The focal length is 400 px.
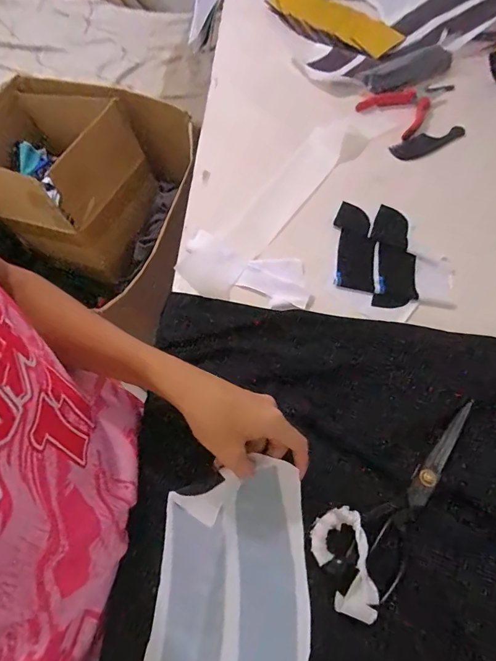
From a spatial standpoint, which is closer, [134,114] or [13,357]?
[13,357]

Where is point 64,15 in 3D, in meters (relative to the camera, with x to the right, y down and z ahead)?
(-0.731, -1.248, 1.614)

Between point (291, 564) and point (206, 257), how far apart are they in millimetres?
369

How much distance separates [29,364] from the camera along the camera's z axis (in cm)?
25.8

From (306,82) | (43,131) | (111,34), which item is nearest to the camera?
(306,82)

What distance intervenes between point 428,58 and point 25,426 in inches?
35.03

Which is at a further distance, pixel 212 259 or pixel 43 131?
pixel 43 131

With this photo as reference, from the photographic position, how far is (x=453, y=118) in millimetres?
800

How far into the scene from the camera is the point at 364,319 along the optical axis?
503mm

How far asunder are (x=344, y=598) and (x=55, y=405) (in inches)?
11.67

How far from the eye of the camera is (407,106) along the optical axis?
0.714 m

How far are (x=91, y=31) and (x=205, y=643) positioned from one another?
75.52 inches

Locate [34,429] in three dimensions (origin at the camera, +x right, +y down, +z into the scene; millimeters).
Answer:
(-142, 66, 259)

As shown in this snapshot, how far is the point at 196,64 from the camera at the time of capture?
1.365m

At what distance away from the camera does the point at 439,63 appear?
766 millimetres

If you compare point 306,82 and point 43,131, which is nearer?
point 306,82

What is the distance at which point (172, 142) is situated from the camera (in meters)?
0.952

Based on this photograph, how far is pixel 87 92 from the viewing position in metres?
0.998

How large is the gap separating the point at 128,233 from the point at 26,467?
885 mm

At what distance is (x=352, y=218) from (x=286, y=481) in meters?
0.393

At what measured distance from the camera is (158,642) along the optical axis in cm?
32.6

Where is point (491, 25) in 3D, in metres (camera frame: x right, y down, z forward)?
(0.469, -0.586, 0.819)

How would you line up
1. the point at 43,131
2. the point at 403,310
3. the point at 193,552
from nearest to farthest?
the point at 193,552
the point at 403,310
the point at 43,131
